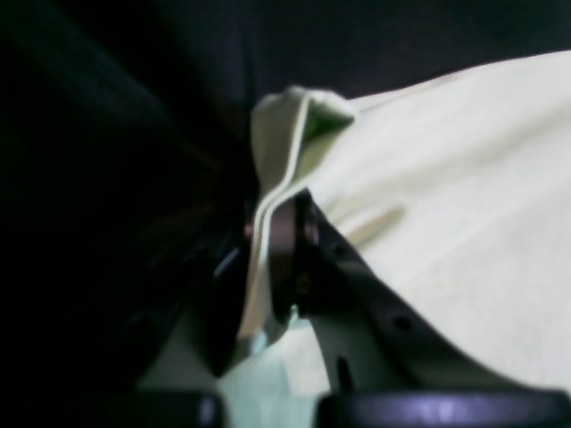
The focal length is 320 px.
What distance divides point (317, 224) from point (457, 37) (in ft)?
0.404

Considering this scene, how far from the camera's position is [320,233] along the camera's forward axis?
3.67 inches

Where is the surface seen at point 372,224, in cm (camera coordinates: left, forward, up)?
(-3.6, 13.6, -0.5)

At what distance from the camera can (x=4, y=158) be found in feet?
0.392

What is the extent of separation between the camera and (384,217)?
0.449 ft

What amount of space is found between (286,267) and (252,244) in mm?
13

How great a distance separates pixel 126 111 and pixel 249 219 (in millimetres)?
71

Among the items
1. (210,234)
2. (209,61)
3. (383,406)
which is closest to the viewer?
(383,406)

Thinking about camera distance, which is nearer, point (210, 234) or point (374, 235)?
point (210, 234)

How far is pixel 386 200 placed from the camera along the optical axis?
0.452 ft

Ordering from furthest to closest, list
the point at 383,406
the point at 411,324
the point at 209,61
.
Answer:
1. the point at 209,61
2. the point at 411,324
3. the point at 383,406

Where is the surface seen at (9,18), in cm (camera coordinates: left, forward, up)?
(10.6, 12.0, 7.5)

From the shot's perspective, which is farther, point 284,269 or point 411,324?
point 284,269

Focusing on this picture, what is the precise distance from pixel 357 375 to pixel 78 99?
0.135 m

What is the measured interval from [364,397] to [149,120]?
0.398 feet

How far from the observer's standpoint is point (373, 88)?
146 mm

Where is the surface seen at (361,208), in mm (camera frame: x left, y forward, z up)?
(-31, 135, 2)

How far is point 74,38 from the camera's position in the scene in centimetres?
12.2

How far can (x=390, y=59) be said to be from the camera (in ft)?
0.482

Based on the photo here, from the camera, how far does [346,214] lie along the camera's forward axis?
13.3cm

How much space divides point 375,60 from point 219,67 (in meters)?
0.069

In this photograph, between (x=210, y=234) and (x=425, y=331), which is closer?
(x=425, y=331)

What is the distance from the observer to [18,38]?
120mm
